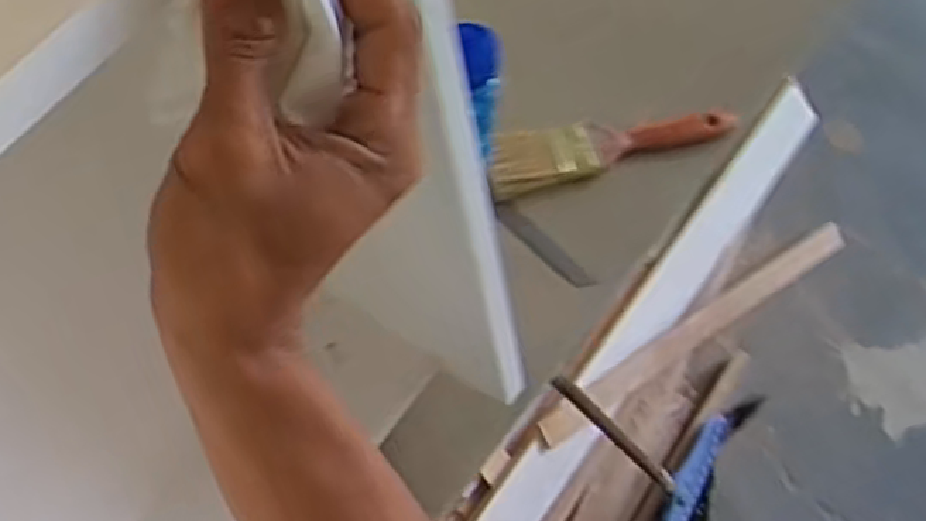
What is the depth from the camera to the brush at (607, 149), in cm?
83.3
